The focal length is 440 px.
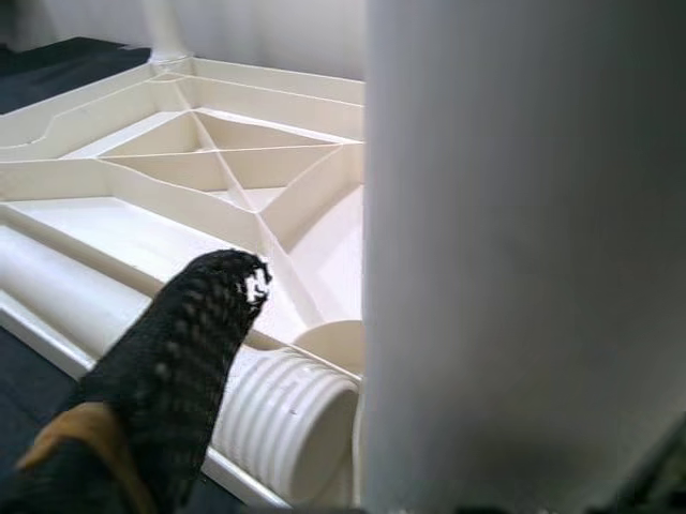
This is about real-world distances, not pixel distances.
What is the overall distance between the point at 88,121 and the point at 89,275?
0.801 feet

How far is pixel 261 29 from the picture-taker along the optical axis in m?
0.547

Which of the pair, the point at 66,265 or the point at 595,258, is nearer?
the point at 595,258

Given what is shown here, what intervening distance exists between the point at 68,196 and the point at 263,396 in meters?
0.264

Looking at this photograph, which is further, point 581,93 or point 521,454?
point 521,454

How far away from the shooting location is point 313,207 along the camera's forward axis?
0.287 metres

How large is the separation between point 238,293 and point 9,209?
279 millimetres

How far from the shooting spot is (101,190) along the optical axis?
315mm

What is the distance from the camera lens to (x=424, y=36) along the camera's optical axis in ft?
0.141

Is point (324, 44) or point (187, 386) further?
point (324, 44)

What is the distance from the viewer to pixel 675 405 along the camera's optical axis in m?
0.057

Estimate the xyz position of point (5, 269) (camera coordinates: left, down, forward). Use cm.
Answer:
(18.3, 0.9, 23.5)

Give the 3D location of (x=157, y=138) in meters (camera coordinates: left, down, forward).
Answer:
(0.156, -0.095, 0.362)

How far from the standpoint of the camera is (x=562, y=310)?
5.0 centimetres

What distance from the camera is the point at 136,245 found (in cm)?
26.8

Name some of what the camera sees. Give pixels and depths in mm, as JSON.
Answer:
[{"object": "white leg", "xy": [515, 246], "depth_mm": 46}]

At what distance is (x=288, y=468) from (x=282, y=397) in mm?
21

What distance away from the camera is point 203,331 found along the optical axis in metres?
0.073
